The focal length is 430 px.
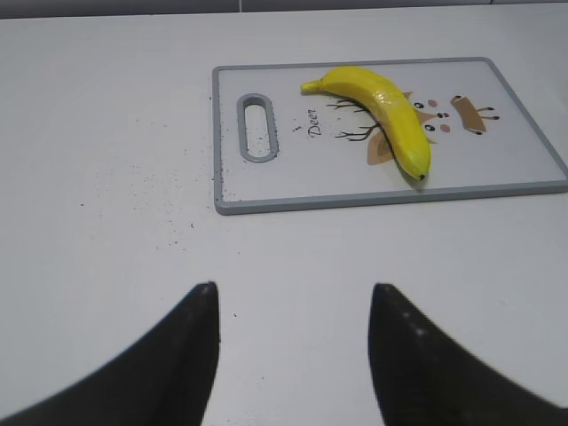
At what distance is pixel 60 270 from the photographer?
1.223 feet

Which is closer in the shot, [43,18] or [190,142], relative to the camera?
[190,142]

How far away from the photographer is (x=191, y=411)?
0.093 m

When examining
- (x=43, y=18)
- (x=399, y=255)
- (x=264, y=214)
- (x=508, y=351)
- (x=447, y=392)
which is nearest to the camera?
(x=447, y=392)

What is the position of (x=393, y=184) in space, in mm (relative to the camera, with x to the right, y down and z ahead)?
(106, -16, 431)

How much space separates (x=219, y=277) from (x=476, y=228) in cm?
23.8

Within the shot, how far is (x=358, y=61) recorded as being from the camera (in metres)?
0.559

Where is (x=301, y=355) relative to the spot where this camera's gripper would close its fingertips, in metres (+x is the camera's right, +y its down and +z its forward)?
(0.009, 0.084, 0.210)

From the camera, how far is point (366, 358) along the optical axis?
1.080ft

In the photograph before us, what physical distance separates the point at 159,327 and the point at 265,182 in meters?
0.342

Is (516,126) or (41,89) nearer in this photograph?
(516,126)

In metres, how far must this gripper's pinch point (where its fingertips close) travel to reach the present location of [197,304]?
0.030

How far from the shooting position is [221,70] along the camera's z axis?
21.43 inches

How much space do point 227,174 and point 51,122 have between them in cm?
21.6

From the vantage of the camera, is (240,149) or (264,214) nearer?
(264,214)

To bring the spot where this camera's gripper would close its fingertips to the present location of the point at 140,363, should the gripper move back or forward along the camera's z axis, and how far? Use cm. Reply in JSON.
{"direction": "back", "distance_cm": 4.2}

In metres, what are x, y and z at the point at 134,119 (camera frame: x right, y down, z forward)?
(-0.171, -0.091, 0.493)

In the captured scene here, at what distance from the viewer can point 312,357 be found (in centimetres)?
32.9

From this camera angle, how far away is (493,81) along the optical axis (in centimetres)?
53.4

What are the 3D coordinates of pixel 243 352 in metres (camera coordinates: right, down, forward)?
(-0.032, 0.115, 0.331)

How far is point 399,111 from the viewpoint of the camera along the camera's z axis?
450mm

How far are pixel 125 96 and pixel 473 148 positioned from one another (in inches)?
15.66

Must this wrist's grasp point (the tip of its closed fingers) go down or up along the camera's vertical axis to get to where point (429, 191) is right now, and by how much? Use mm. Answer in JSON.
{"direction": "up", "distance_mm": 41}

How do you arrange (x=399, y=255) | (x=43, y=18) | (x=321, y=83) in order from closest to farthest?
(x=399, y=255) → (x=321, y=83) → (x=43, y=18)

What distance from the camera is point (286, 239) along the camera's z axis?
0.395 meters

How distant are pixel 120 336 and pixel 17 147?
25.7 centimetres
